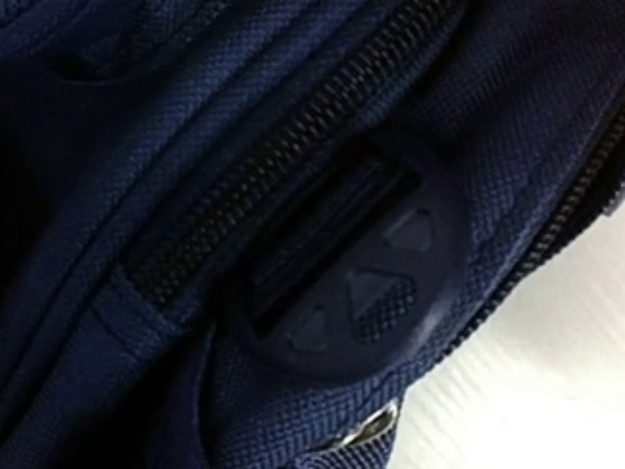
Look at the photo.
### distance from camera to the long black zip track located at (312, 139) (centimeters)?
9

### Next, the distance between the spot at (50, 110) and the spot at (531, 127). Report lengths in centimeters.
7

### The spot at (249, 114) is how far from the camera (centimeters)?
9

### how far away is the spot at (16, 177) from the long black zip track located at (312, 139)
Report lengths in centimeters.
5

